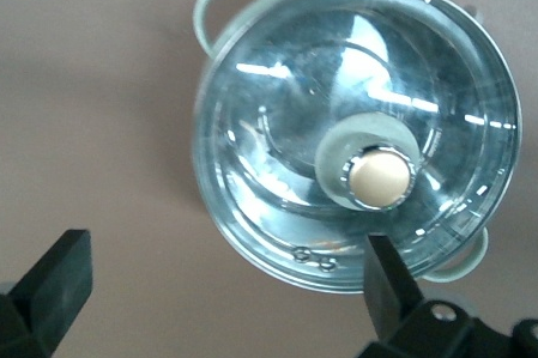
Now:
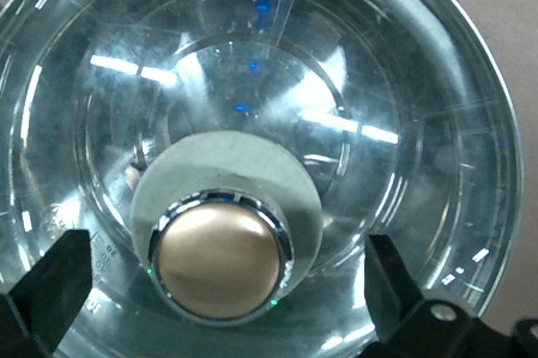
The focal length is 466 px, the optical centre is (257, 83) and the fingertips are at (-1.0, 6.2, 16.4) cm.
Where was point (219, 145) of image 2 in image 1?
[367, 120]
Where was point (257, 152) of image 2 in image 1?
[386, 123]
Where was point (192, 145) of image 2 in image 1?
[351, 121]
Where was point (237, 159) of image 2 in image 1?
[377, 128]
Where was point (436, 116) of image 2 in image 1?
[464, 91]
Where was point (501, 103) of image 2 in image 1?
[508, 82]
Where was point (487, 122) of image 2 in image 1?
[499, 94]
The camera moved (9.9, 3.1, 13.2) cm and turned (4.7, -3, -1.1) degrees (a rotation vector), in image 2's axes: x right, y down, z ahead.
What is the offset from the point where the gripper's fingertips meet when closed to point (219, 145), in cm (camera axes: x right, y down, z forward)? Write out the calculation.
In image 1: (367, 120)
Lens distortion: small
Without the rotation = (367, 120) rotated by (-4.7, 3, 1.1) degrees = (393, 162)
Shift in x = 393 - 219 = 174 px
Pixels from centre = 393 - 257 = 136 px
Depth = (focal length · move right - pixels from centre · move ahead) / shift = (466 · 9.9 - 136 · 13.2) / 174 = (4613.4 - 1795.2) / 174 = 2818.2 / 174 = 16.2 cm
Right of the camera = (x - centre x) · depth / focal length = (219 - 257) · 16.2 / 466 = -1.3 cm
Down from the camera = (y - centre y) · depth / focal length = (145 - 83) · 16.2 / 466 = 2.2 cm
Offset = (right, down, depth) - fingertips = (-1.3, 2.2, 16.2) - (-1.0, 6.2, 16.4) = (-0.3, -4.0, -0.2) cm
Between the fingers? no
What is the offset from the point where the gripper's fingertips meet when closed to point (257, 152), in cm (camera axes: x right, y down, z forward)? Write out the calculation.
In image 1: (386, 123)
Lens distortion: small
Without the rotation = (386, 123) rotated by (-4.7, 3, 1.1) degrees = (413, 166)
Shift in x = 413 - 257 = 156 px
Pixels from centre = 413 - 257 = 156 px
Depth = (focal length · move right - pixels from centre · move ahead) / shift = (466 · 9.9 - 156 · 13.2) / 156 = (4613.4 - 2059.2) / 156 = 2554.2 / 156 = 16.4 cm
Right of the camera = (x - centre x) · depth / focal length = (257 - 257) · 16.4 / 466 = 0.0 cm
Down from the camera = (y - centre y) · depth / focal length = (152 - 83) · 16.4 / 466 = 2.4 cm
Offset = (right, down, depth) - fingertips = (0.0, 2.4, 16.4) - (-1.0, 6.2, 16.4) = (1.0, -3.8, 0.0) cm
Between the fingers? no
